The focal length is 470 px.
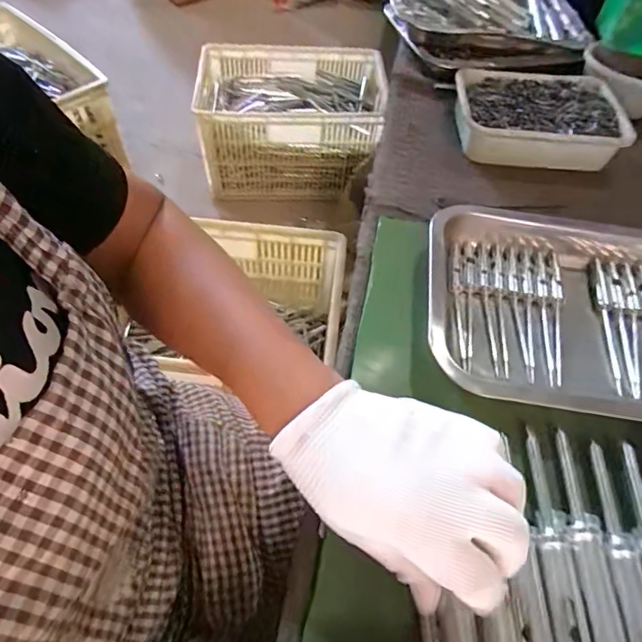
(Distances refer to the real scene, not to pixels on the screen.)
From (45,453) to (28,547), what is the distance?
0.036 metres

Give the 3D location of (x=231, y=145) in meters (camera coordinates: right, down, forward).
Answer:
(-0.212, -0.417, 1.120)

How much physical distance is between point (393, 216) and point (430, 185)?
0.220ft

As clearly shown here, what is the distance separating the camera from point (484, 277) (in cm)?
40.1

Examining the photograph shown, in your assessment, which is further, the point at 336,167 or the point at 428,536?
the point at 336,167

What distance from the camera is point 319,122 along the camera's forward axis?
1.089 meters

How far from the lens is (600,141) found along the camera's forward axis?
481 mm

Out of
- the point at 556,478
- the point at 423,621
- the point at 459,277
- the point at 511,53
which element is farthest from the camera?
the point at 511,53

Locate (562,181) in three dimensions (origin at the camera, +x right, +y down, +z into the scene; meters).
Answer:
(0.264, -0.152, 0.515)

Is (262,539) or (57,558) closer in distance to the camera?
(57,558)

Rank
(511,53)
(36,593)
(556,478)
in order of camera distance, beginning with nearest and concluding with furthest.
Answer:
(36,593)
(556,478)
(511,53)

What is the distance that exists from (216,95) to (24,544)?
1.202m

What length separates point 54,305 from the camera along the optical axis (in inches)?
8.80

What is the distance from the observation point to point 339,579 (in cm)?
27.5

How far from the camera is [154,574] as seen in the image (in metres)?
0.346

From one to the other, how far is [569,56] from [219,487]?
25.69 inches

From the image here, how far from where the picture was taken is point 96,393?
0.221 m

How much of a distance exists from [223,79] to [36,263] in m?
1.164

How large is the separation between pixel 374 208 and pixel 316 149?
75.3cm

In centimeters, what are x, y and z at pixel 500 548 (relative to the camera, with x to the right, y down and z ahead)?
(8.3, 10.5, 21.7)

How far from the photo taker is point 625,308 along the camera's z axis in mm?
397

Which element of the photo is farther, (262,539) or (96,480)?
(262,539)

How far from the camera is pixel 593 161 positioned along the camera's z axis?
50.2 centimetres
